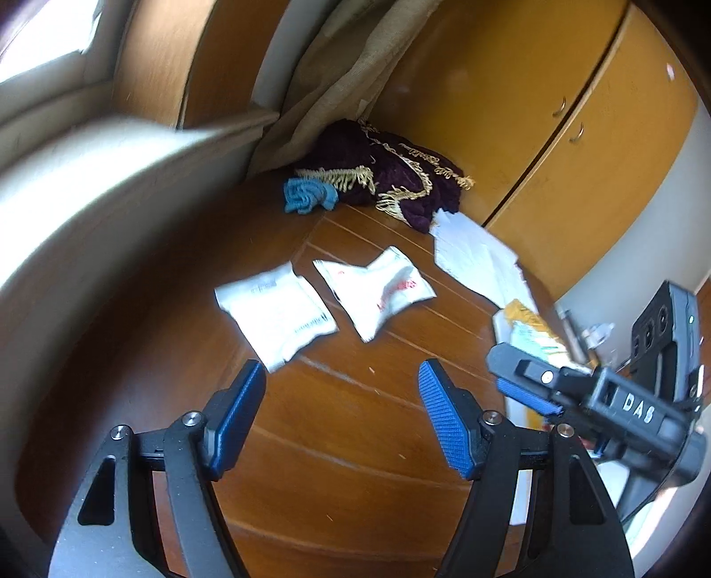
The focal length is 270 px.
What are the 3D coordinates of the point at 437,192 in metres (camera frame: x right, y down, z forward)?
(0.184, -0.190, 0.481)

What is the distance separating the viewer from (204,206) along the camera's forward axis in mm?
252

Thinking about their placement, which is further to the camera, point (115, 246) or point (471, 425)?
point (115, 246)

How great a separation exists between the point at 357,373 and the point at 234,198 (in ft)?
0.751

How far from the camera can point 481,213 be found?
633 mm

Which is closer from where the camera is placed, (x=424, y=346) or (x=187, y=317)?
(x=187, y=317)

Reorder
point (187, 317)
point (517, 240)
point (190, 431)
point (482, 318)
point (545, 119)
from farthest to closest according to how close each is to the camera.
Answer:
point (517, 240) → point (545, 119) → point (482, 318) → point (187, 317) → point (190, 431)

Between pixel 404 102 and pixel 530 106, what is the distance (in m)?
0.311

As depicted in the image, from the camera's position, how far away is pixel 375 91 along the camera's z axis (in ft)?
1.321

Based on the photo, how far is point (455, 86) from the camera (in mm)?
445

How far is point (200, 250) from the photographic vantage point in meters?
0.216

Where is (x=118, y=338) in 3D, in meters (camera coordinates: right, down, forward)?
(-0.150, 0.031, 0.137)

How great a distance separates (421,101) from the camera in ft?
1.608

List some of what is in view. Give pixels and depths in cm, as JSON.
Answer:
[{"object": "brown wooden worktop", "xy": [338, 467], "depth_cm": 15.3}]

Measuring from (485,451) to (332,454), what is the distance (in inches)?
4.82

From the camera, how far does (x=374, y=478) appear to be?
0.156 meters

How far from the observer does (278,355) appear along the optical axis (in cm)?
18.3

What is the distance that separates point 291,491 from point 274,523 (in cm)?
2.4
